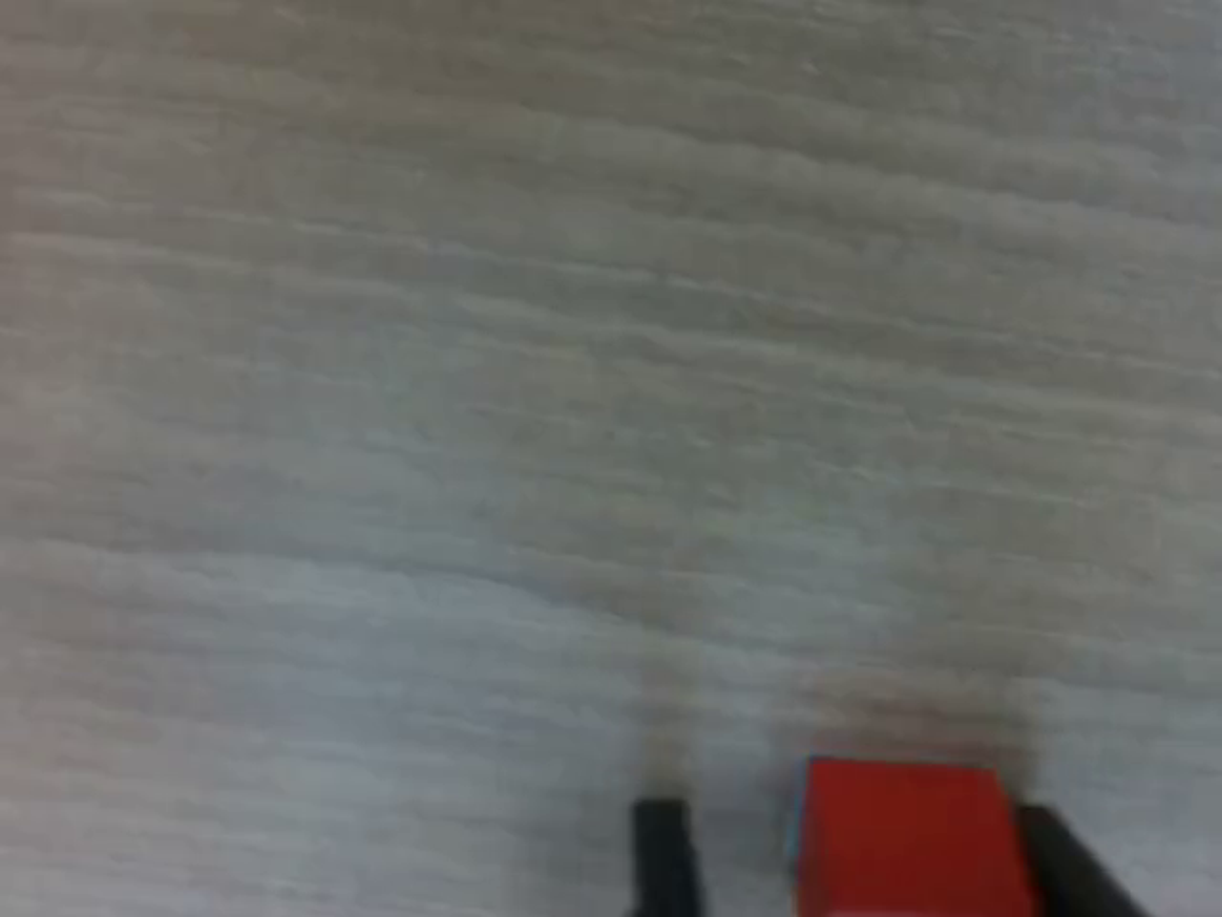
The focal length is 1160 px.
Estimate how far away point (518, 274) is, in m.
0.133
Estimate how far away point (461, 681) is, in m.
0.158
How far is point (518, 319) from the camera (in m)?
0.135
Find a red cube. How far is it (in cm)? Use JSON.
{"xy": [902, 839], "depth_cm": 14.6}
